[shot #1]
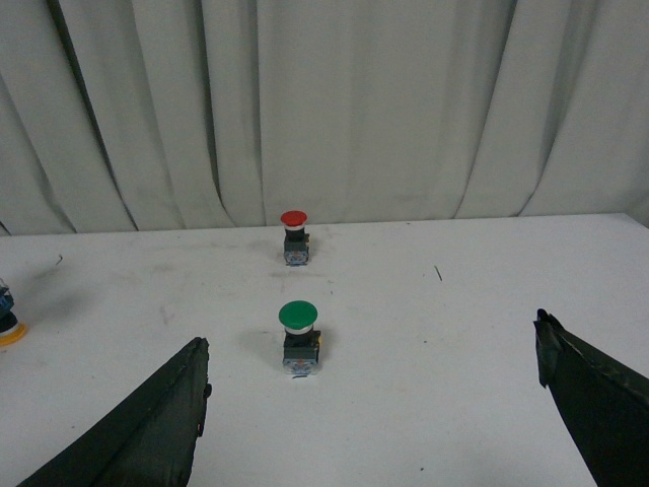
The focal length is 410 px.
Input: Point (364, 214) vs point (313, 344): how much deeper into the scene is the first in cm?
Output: 29 cm
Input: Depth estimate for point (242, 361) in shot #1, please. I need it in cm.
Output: 44 cm
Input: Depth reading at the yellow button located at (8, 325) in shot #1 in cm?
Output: 48 cm
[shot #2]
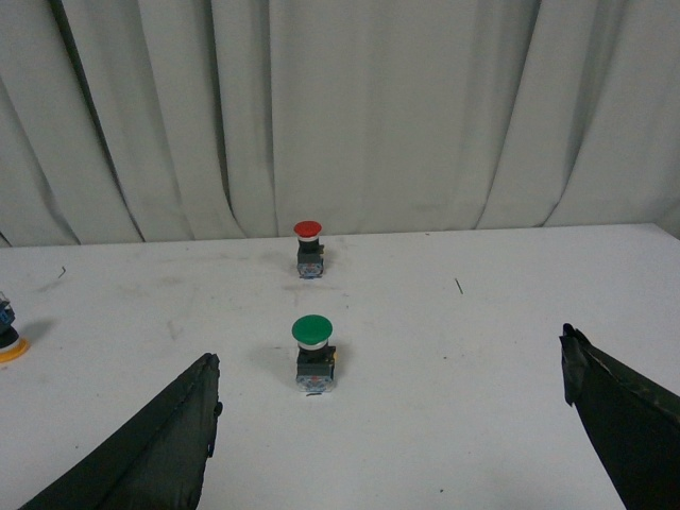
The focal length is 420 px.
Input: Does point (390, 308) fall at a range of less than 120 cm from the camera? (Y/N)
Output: Y
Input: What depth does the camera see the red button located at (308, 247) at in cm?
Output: 58 cm
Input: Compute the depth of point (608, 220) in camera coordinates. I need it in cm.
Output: 72 cm
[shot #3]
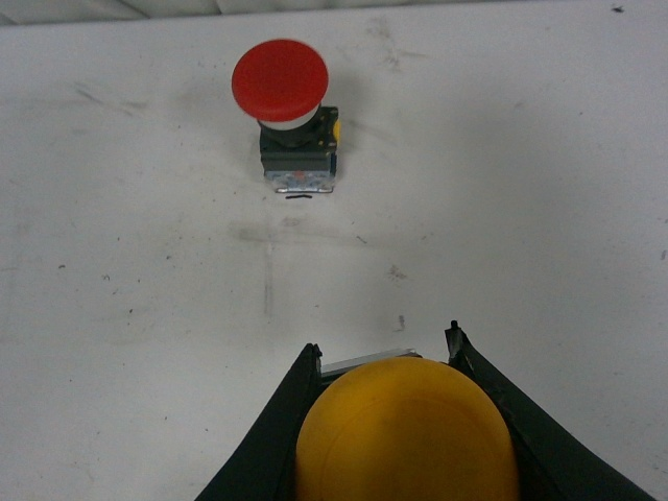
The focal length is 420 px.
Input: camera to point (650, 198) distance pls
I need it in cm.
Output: 21 cm
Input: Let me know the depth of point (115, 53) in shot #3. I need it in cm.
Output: 27 cm
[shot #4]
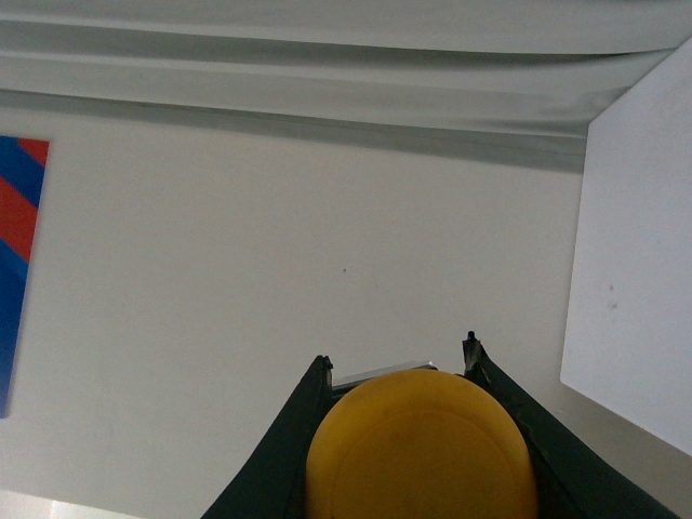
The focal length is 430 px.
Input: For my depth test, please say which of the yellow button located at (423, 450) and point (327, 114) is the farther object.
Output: point (327, 114)
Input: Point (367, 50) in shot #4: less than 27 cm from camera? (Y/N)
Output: N
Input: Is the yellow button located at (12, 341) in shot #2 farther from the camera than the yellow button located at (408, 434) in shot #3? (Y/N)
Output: Y
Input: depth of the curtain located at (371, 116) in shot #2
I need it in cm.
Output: 59 cm
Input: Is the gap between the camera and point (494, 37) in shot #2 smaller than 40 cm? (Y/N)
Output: N
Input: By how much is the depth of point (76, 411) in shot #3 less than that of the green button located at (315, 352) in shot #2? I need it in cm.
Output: 19 cm
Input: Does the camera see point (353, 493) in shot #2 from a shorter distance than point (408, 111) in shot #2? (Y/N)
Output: Y
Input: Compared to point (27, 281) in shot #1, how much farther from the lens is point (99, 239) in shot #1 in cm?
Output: 10 cm
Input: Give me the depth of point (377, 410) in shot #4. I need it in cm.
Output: 7 cm
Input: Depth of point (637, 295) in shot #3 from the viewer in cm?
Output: 20 cm
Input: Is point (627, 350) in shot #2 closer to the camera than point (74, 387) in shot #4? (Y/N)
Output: Y
